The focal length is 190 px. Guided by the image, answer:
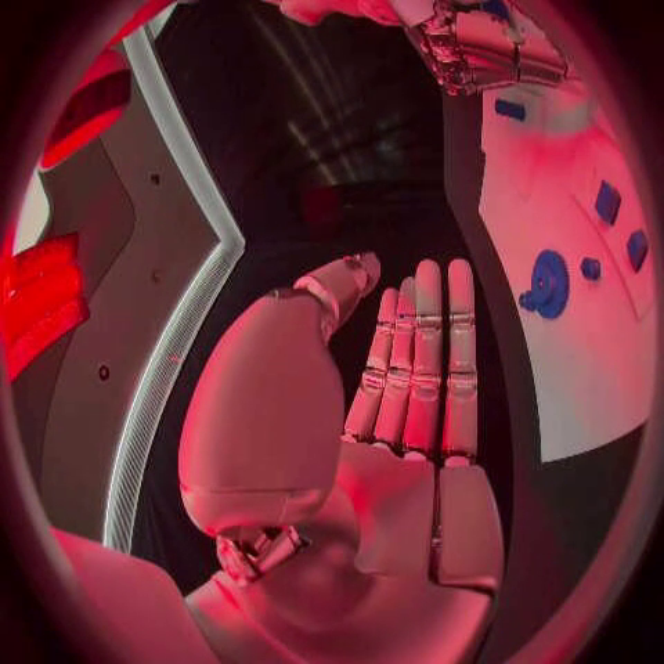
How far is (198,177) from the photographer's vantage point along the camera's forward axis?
4.134ft

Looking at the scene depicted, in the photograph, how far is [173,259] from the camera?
113.0 cm

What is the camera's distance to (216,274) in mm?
1407

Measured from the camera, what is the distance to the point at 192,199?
1.24 meters

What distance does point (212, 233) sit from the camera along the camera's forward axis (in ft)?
4.73

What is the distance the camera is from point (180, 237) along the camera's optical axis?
1174 millimetres

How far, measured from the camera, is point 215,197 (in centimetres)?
144.7

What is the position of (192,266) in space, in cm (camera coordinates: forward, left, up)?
(127.9, 118.2, 43.9)

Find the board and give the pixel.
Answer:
(574, 360)

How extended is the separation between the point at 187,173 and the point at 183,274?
2.556 feet

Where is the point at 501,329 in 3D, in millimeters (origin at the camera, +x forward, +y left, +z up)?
(263, -310, 2)

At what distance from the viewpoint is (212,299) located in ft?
4.41

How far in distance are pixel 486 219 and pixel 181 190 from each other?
2.01m
